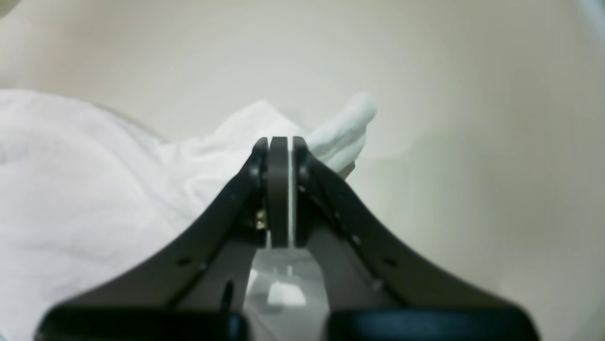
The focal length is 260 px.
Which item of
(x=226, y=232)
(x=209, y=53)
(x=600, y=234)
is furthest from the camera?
(x=209, y=53)

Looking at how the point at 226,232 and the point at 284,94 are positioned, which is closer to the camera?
the point at 226,232

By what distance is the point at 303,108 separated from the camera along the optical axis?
0.255 metres

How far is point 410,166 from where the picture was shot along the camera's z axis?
23.0 centimetres

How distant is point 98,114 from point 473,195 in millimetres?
368

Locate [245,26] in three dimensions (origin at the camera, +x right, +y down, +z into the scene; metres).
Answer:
(-0.066, -0.166, 0.296)

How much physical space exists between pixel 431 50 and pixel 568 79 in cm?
13.2

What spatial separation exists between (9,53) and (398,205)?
0.474m

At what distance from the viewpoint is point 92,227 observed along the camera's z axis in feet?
0.743

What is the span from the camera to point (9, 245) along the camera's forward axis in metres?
0.227

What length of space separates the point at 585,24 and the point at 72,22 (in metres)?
0.590

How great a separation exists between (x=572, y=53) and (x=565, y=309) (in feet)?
0.808

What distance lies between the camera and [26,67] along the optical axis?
294mm

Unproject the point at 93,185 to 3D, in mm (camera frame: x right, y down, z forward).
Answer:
(-195, 14, 240)

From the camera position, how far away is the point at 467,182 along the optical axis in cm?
22.2

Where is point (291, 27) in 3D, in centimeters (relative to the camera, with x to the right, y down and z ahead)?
(-1.3, -16.1, 29.1)

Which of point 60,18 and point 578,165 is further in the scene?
point 60,18

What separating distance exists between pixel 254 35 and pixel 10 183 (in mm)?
286

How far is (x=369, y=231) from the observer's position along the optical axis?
67 mm

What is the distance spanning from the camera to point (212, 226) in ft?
0.226

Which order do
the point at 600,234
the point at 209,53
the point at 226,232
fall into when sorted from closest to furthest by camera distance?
the point at 226,232, the point at 600,234, the point at 209,53

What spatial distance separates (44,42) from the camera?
30.6cm

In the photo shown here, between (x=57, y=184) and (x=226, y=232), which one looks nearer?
(x=226, y=232)
